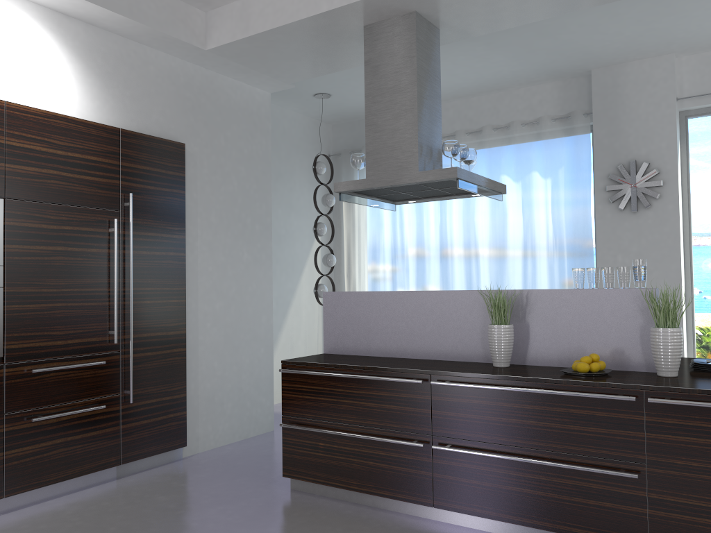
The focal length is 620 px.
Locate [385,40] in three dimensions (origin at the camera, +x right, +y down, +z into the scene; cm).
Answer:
(21, -158, 430)

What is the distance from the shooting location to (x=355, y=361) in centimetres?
392

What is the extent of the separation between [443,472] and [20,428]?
2565 millimetres

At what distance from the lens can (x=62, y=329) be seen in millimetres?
4012

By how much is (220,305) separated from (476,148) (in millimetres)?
3518

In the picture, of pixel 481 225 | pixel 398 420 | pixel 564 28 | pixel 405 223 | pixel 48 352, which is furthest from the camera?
pixel 405 223

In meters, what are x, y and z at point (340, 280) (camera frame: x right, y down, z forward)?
(-0.19, 0.18, 8.02)

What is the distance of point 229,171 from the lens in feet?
17.7

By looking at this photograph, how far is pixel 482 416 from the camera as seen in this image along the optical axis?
10.8 feet

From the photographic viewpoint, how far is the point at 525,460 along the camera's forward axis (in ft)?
10.2

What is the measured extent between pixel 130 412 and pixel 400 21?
335 cm

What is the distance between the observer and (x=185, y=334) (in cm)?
486

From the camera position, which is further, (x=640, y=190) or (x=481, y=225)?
(x=481, y=225)

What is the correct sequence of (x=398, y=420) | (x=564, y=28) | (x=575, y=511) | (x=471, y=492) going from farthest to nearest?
(x=564, y=28), (x=398, y=420), (x=471, y=492), (x=575, y=511)

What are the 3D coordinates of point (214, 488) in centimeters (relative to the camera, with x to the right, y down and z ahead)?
(-94, 148, 412)

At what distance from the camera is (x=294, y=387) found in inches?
158

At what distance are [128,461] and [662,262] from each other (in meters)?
4.97

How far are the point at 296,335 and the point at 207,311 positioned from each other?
2.42m

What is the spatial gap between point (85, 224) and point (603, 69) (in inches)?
199

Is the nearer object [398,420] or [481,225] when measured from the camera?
[398,420]

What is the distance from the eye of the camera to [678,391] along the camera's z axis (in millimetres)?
2777

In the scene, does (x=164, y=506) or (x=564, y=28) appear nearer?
(x=164, y=506)

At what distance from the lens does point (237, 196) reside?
5.47 m
